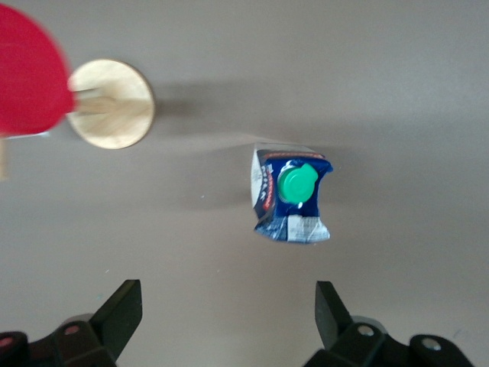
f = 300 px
width across the green cap = 1.4 inches
the green cap distance from viewpoint = 10.0 inches
